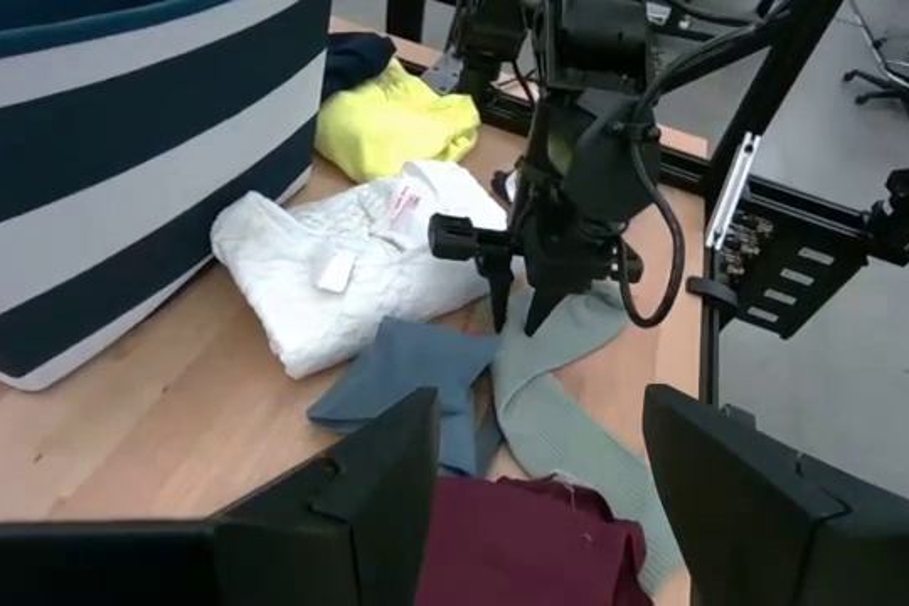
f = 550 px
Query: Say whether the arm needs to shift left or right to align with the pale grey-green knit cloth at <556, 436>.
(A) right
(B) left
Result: (A) right
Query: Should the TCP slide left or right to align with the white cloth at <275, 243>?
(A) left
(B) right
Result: (A) left
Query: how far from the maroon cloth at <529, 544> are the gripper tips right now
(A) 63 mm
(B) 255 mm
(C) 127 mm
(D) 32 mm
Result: (B) 255 mm
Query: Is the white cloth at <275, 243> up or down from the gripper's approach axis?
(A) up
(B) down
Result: (B) down
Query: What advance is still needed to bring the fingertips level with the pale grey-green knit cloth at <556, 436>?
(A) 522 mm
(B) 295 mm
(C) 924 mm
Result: (B) 295 mm
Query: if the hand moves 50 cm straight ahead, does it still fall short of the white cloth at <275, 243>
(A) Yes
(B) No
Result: (B) No
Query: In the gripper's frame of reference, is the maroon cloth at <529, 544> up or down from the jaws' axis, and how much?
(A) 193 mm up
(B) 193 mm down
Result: (B) 193 mm down
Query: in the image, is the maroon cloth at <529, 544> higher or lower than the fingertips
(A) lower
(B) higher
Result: (A) lower
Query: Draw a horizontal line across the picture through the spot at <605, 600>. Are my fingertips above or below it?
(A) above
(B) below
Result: (A) above
